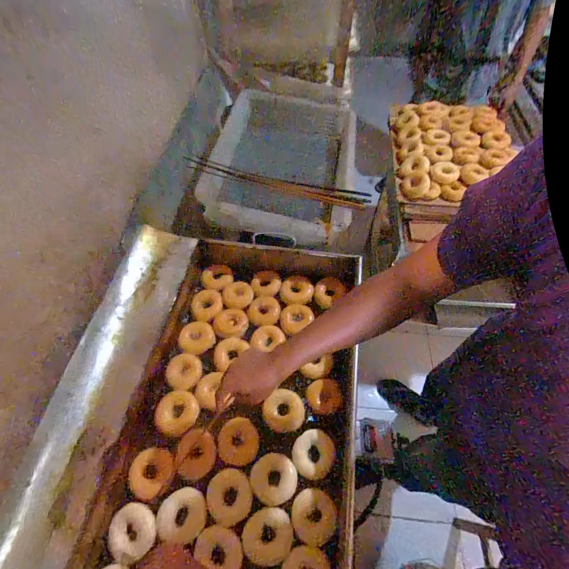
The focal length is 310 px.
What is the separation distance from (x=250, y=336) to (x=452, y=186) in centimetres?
82.9

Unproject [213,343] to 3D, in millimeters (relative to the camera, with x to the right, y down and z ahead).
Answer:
(-193, 159, 838)

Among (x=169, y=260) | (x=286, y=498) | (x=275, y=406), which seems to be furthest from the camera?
(x=169, y=260)

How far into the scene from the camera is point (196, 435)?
0.725 meters

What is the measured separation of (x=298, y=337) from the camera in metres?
0.840

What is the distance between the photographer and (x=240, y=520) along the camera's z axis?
64.1 cm

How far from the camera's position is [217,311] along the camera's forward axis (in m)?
0.882

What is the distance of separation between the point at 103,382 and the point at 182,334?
205 millimetres

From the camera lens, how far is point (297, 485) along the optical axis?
668mm

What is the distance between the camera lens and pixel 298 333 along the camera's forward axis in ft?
2.767

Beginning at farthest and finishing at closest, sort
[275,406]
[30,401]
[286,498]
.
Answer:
[275,406] > [286,498] > [30,401]

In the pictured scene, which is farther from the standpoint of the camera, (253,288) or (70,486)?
(253,288)

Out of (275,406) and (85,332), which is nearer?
(85,332)

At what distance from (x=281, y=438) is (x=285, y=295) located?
37.7cm

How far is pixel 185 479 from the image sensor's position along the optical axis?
26.81 inches

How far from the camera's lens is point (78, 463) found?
0.616 metres

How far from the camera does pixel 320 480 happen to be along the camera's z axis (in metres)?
0.668

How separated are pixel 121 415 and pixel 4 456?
19.5 cm

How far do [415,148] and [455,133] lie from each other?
15.1 centimetres

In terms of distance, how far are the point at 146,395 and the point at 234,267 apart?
0.402 meters

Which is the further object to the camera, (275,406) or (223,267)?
(223,267)

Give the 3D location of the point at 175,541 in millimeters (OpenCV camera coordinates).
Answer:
(-219, 514, 620)

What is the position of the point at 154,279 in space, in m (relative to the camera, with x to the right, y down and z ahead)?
(-0.344, -0.012, 0.821)
